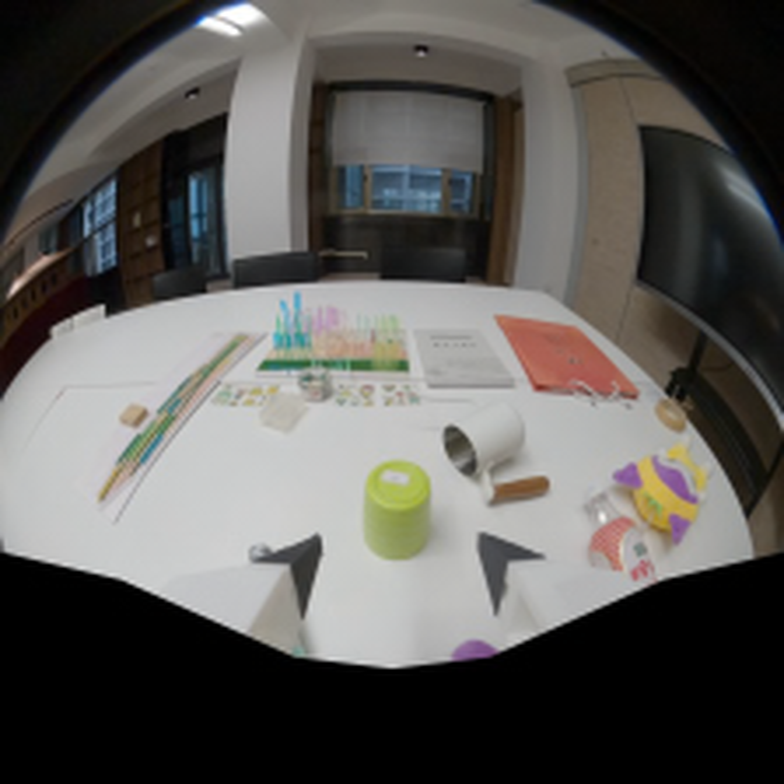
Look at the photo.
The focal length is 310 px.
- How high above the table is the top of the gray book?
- 0.7 in
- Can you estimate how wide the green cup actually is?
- 2.2 in
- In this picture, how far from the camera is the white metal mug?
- 13.5 in
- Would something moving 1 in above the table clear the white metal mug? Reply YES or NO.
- NO
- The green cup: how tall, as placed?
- 3.6 in
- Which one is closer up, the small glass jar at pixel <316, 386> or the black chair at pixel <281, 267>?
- The small glass jar
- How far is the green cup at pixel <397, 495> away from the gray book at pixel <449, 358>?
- 16.1 in
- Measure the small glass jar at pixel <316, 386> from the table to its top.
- 1.4 in
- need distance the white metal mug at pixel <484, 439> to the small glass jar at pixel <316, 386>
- 11.2 in
